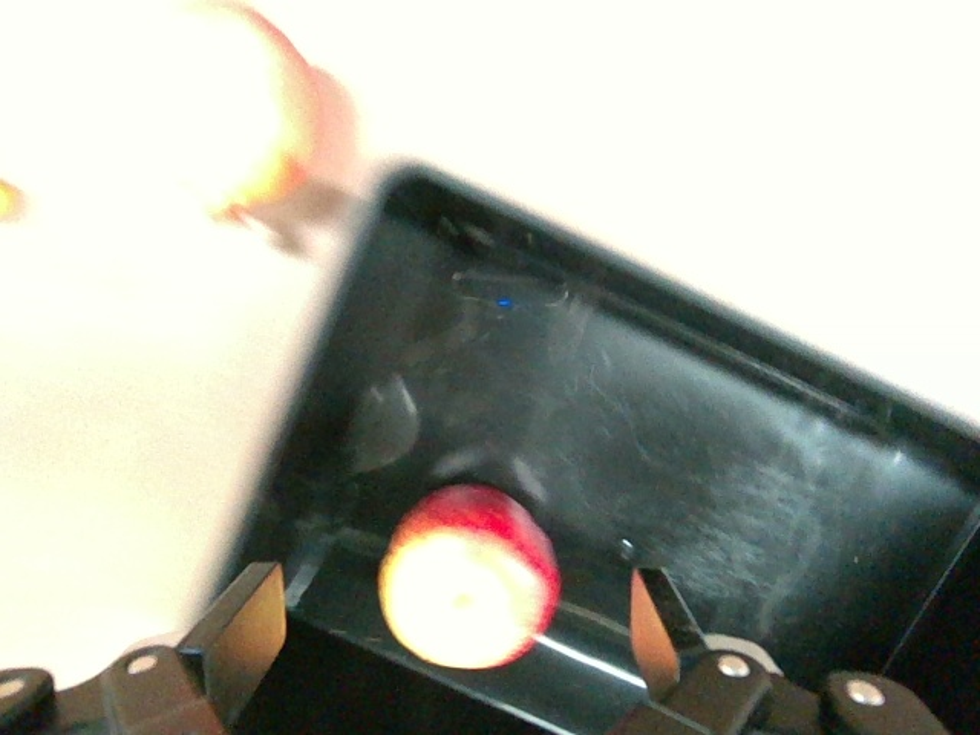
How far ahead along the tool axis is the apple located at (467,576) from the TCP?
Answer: ~62 millimeters
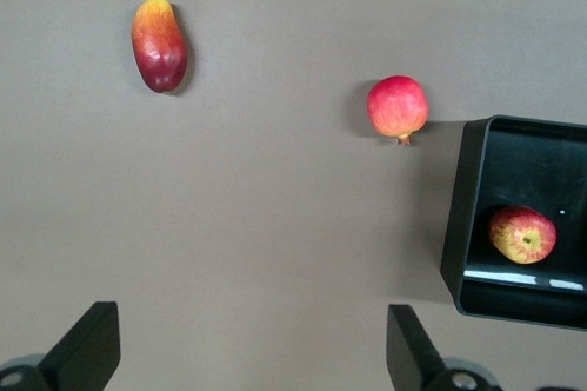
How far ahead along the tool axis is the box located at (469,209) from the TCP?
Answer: ~380 millimeters
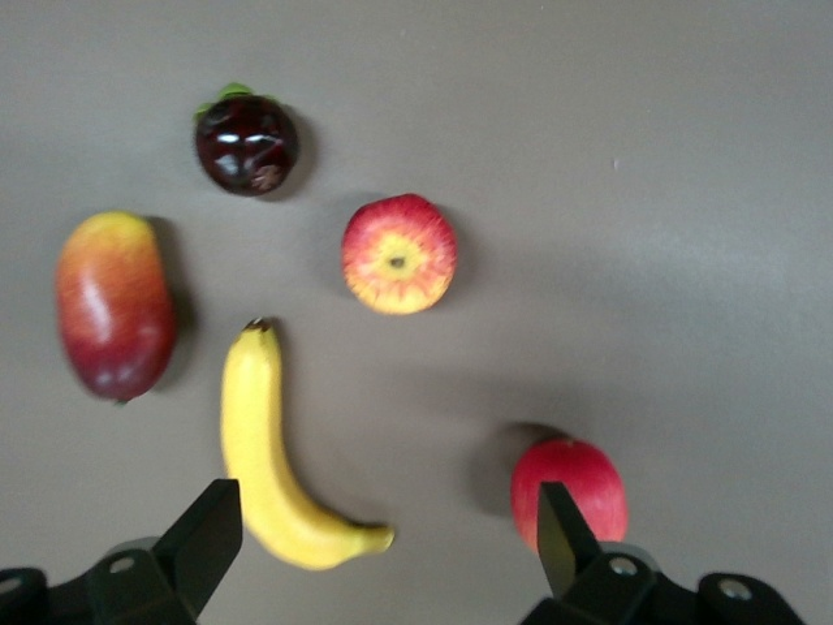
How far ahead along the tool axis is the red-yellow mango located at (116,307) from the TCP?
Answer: ~141 millimeters
